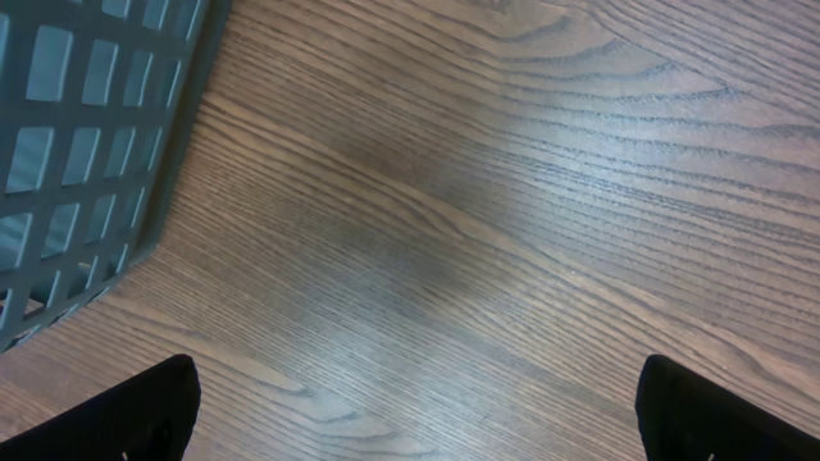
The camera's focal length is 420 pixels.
Q1. Left or right: which way must the jaws travel to line up with the grey basket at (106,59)?
A1. left

Q2. Robot, how far forward along the approach axis is the grey basket from your fingertips? Give it in meters. Just the number.
A2. 0.107

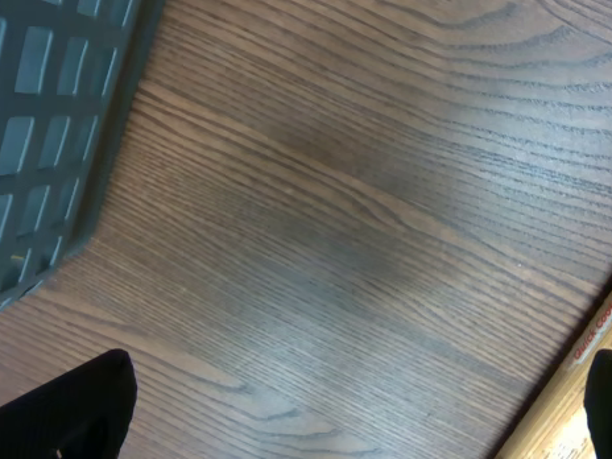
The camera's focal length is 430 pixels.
Q3. Left or right: which way must the jaws travel to line up with the grey basket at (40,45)?
A3. left

Q4. Robot, how far forward along the approach axis is the grey basket from your fingertips? Give it in meters. Just the number.
A4. 0.107

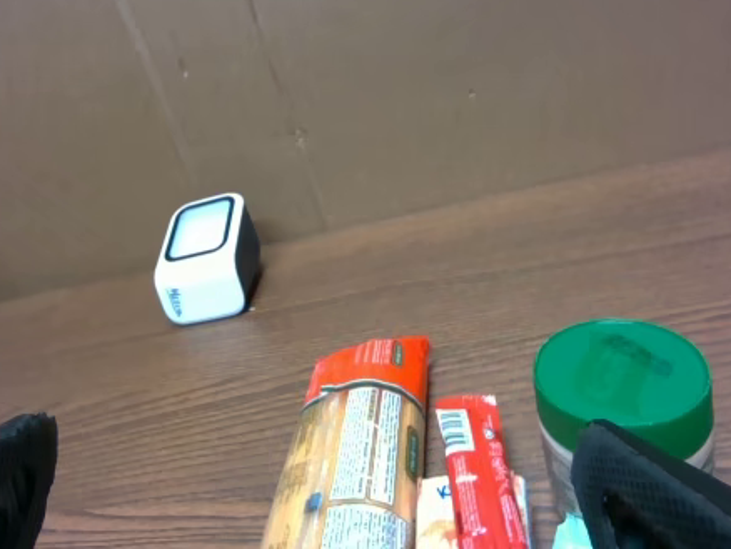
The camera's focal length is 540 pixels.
Q5. Left or right: which way must the jaws travel to line up with the green lid?
A5. right

Q6. Robot, how far forward along the approach axis is the green lid from your fingertips? Give it in meters. Just the number.
A6. 0.109

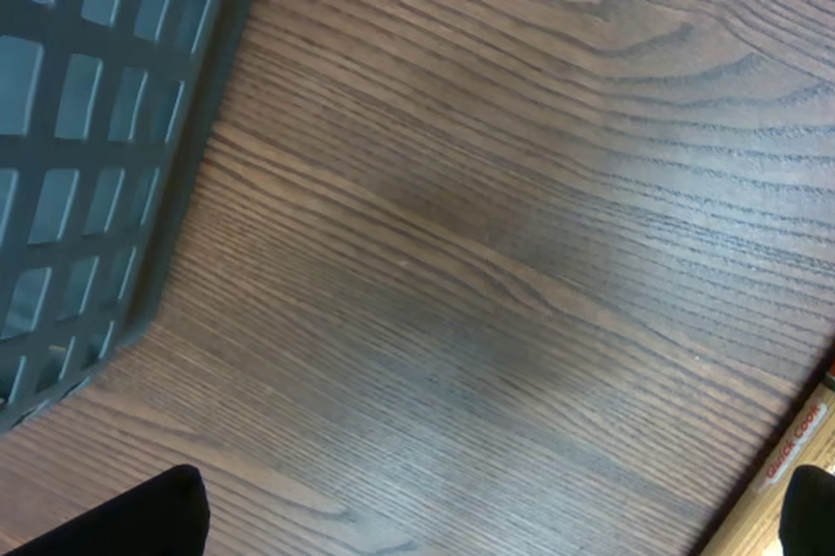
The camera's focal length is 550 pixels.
Q7. Left or right: which way must the jaws travel to line up with the grey basket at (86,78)?
A7. left

Q8. Robot, how far forward along the approach axis is the grey basket from your fingertips? Give it in meters. Just the number.
A8. 0.107

